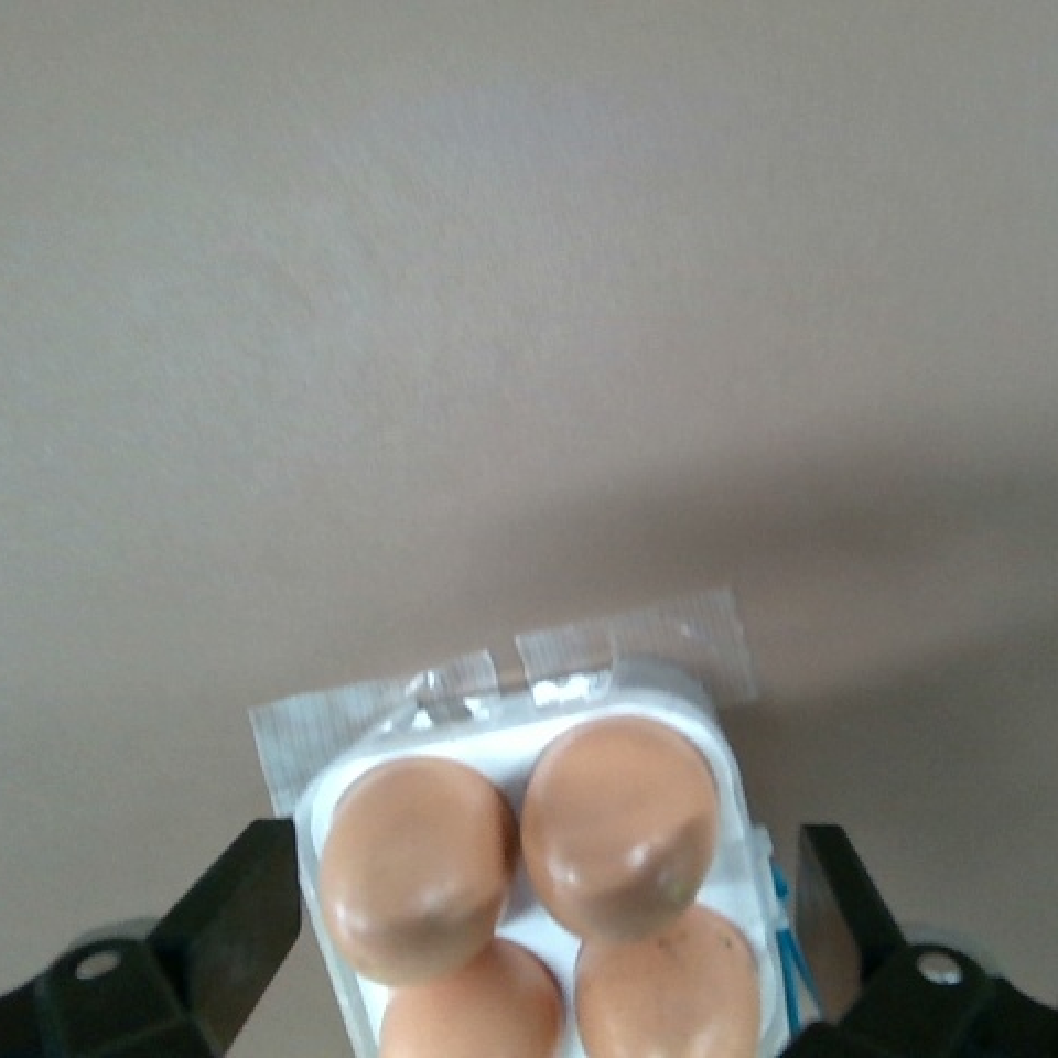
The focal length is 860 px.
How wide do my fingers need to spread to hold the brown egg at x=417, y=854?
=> About 3.8 centimeters.
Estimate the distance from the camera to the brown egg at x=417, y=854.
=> The depth is 16.8 centimeters.
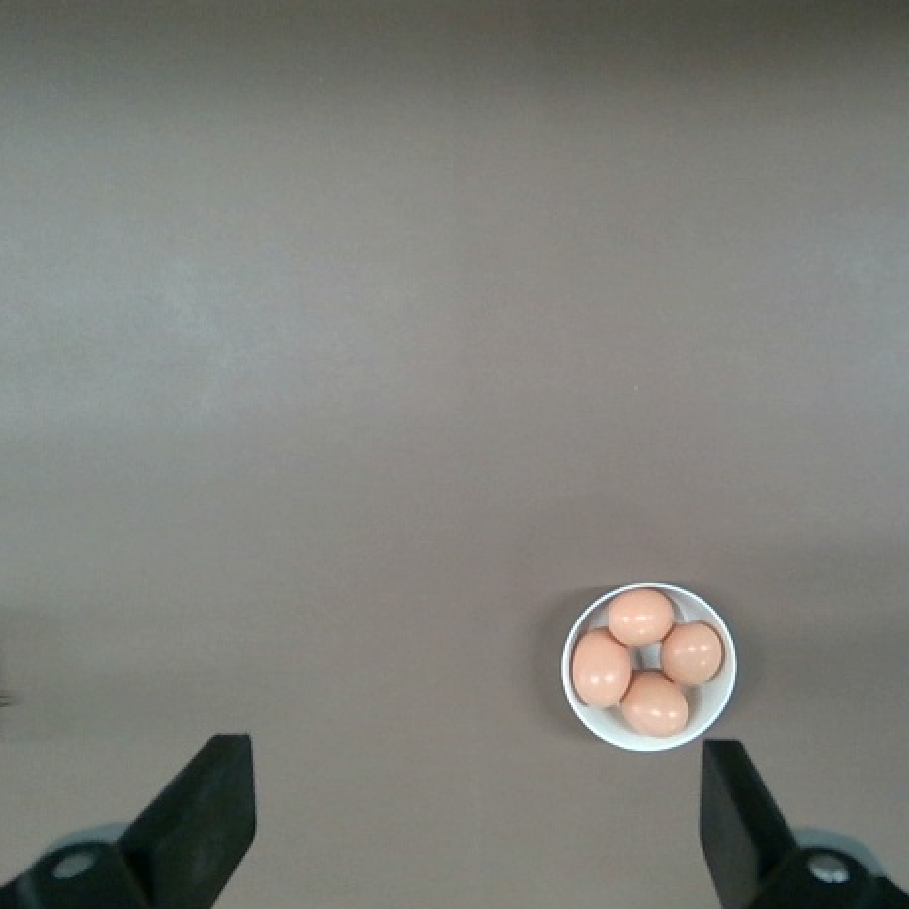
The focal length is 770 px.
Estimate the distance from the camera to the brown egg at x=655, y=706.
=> The depth is 51.8 centimeters.
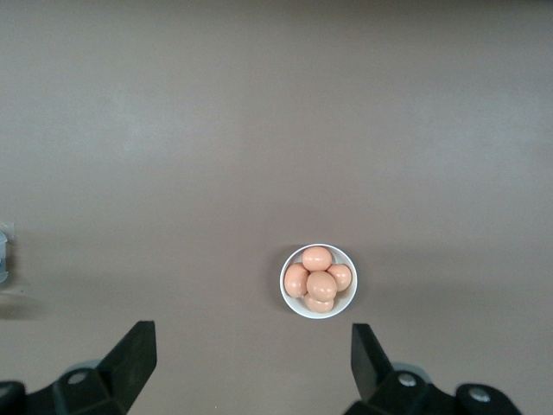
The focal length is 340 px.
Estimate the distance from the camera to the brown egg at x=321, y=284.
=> The depth is 49.8 centimeters.
